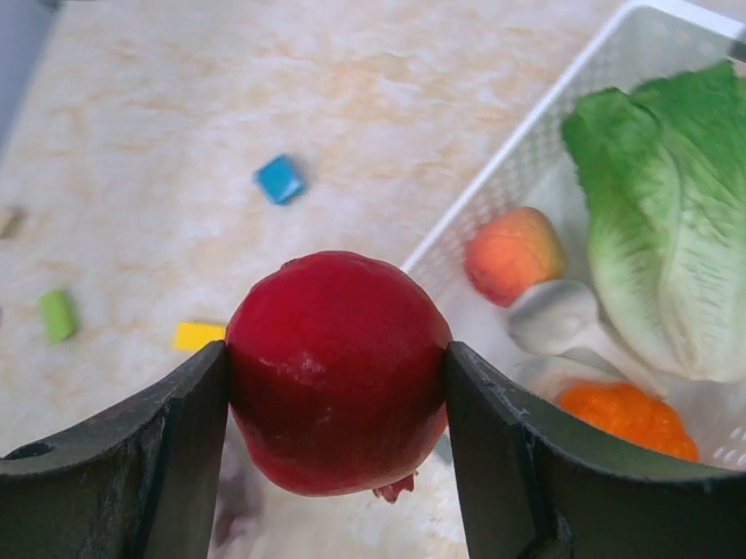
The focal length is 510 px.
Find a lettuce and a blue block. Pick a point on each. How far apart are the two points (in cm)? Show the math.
Lettuce: at (709, 181), depth ≈ 25.7 cm
Blue block: at (276, 177), depth ≈ 43.1 cm
Offset across the image ≈ 25.2 cm
Depth offset = 43.1 - 25.7 = 17.4 cm
Total distance = √(offset across the image² + depth offset²) = √(25.2² + 17.4²) = 30.6 cm
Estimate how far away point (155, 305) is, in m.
0.469
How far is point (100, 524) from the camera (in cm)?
6.5
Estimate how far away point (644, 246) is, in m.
0.272
